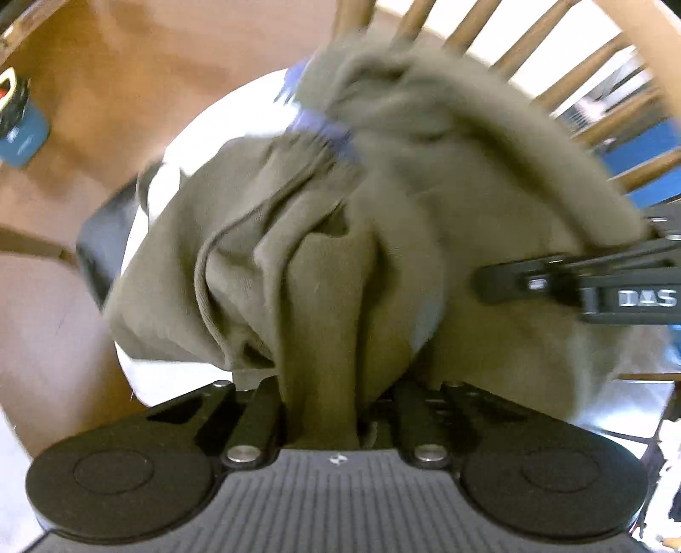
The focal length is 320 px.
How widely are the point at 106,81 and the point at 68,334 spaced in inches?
33.73

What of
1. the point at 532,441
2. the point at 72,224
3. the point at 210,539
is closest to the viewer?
the point at 210,539

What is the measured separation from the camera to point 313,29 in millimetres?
876

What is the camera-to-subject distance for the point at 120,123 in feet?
2.36

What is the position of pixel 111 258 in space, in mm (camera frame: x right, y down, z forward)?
(-226, -28, 263)

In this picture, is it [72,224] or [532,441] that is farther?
[72,224]

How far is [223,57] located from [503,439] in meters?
1.16

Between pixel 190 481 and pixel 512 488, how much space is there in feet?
0.20

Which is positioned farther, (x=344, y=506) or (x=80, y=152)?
(x=80, y=152)

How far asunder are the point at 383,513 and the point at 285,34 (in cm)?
123.9

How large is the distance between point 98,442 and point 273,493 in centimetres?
4.4

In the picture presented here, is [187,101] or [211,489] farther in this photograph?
[187,101]

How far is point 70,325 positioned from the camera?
24.77 inches

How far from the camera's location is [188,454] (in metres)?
0.06

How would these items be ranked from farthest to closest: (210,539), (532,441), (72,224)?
(72,224)
(532,441)
(210,539)

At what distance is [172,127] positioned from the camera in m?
0.75

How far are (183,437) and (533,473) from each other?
7.7 cm

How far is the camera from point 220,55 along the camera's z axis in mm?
802

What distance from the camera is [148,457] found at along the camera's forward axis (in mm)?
53

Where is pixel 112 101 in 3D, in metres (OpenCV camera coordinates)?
(-0.737, -0.608, 0.720)

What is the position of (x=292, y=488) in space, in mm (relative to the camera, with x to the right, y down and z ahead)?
(-8, 37, 51)

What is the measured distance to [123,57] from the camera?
0.74 m

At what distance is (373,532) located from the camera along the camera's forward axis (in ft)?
0.13
